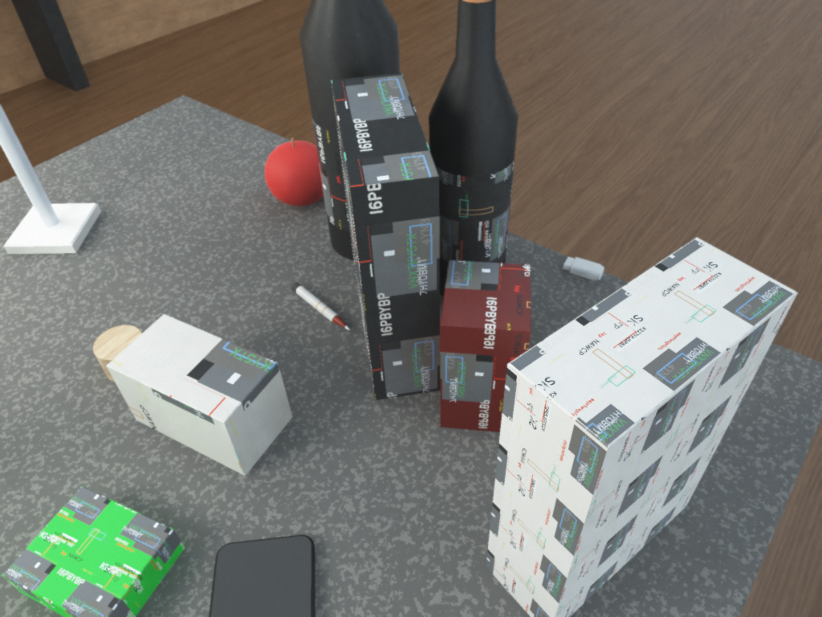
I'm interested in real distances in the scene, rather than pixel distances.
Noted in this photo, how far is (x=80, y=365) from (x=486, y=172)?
0.418 meters

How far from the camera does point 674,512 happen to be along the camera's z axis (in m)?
0.476

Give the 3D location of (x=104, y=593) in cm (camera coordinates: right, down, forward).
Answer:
(-20.3, 18.9, 43.2)

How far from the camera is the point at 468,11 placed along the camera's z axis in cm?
48.4

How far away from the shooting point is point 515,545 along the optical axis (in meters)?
0.404

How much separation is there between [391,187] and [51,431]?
37.8 centimetres

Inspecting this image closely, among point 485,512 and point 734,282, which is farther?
point 485,512

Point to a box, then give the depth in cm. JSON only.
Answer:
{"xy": [481, 340], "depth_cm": 47.1}

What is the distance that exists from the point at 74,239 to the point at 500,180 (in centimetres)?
48.9

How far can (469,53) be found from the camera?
1.652 ft

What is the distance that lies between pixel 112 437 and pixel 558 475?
405 millimetres

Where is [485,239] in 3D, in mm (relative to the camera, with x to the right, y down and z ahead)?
(69, -64, 604)

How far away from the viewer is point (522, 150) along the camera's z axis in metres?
2.286

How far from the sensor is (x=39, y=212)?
28.99 inches

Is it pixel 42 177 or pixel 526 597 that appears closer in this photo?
pixel 526 597

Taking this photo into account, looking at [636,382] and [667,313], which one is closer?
[636,382]

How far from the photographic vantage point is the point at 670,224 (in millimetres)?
1961

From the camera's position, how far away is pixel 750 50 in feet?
9.187
